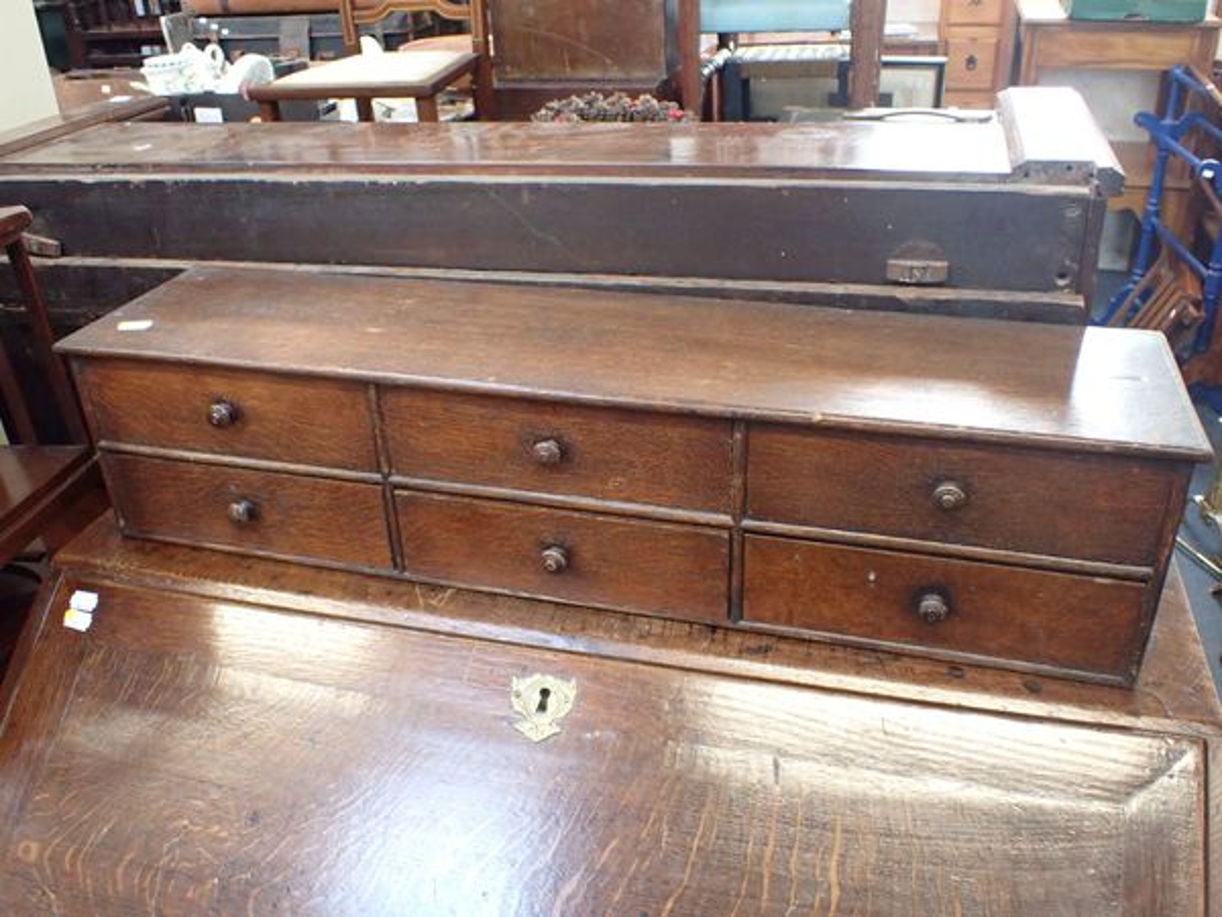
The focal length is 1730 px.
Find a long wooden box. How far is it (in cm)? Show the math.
Position in the image: (664, 457)
Edge pixels: (86, 392), (1178, 514)
Size in the image = √((1178 - 86)² + (514 - 392)²) = 1099 px
Real size ≈ 80.3 cm
Distance = focal length · real size / size in the image = 1730 · 80.3 / 1099 = 126.4 cm
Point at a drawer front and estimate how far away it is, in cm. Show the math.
Position in the image: (984, 488)
Edge pixels: (748, 471), (1176, 512)
Size in the image = √((1176 - 748)² + (512 - 471)²) = 430 px
Real size ≈ 29.3 cm
Distance = focal length · real size / size in the image = 1730 · 29.3 / 430 = 117.9 cm
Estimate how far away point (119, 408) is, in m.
1.377
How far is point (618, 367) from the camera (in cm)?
126.2
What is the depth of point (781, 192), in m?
1.343
